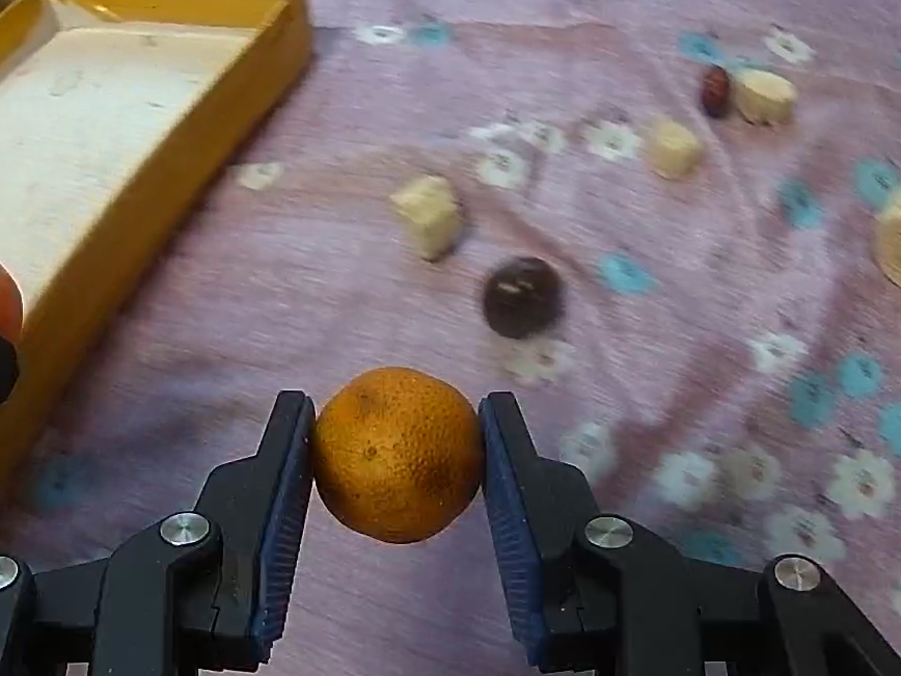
Is the dark purple round fruit at x=521, y=295's width bigger than 0.6 inches?
=> yep
depth from camera for the dark purple round fruit at x=521, y=295
[inches] A rough figure will do. Leave out the unit.
=> 8
